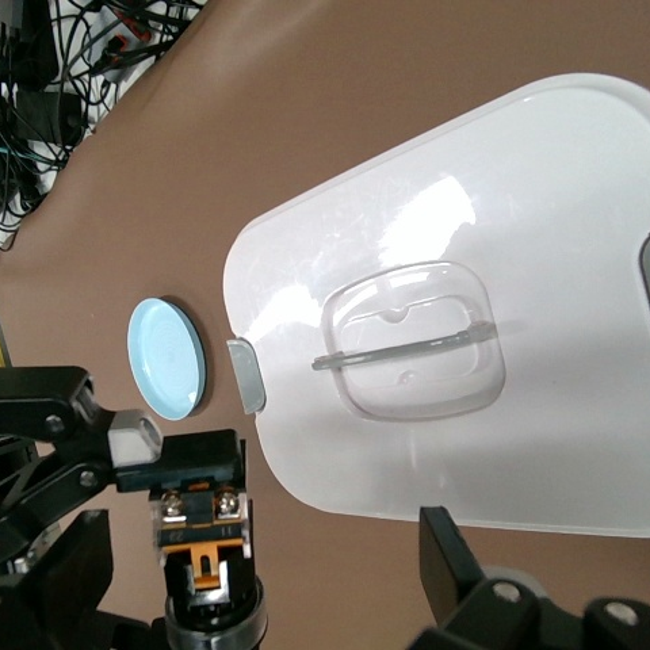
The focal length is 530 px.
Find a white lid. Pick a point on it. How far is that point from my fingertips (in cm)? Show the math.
Where the fingertips would meet: pixel (265, 517), depth ≈ 16.4 cm
White lid: pixel (568, 259), depth ≈ 26.6 cm
Forward = object depth − fingertip depth = 26.6 − 16.4 = 10.2 cm
Right of the fingertips ≈ 14.8 cm
Down from the fingertips ≈ -9.4 cm
Total distance = √(forward² + right² + down²) = √(10.2² + 14.8² + (-9.4)²) = 20.3 cm
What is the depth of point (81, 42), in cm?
81.9
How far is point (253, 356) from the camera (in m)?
0.434
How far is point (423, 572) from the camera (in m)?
0.146
